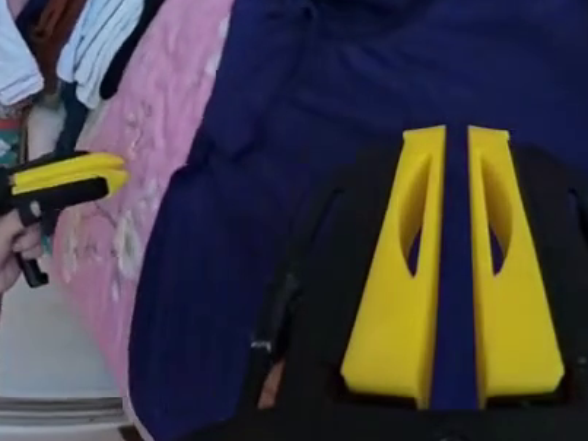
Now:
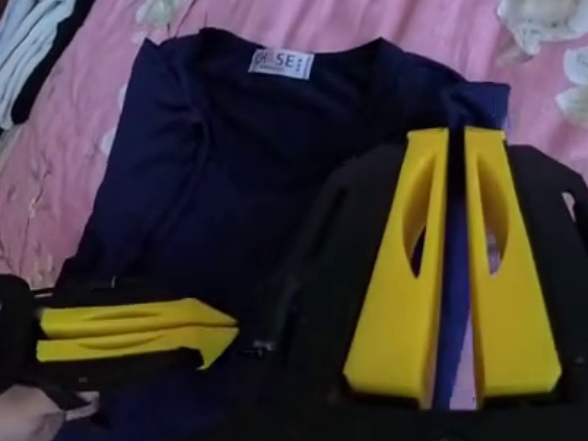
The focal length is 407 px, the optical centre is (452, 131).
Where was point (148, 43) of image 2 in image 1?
out of view
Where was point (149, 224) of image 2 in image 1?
[263, 105]
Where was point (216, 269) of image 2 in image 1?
[334, 115]
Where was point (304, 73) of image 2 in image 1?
out of view
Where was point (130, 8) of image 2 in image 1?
out of view
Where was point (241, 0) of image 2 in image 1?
out of view
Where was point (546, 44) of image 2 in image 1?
out of view
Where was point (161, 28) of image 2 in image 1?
out of view
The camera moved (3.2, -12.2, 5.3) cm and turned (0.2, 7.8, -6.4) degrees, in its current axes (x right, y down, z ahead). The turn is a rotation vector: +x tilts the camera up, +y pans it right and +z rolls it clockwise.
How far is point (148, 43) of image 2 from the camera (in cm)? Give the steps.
In image 1: out of view, so can't triangulate
Depth by eye ≈ 34.8 cm
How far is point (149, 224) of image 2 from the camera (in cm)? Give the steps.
In image 1: (263, 105)
Lens distortion: too large to triangulate
Depth by eye ≈ 27.9 cm
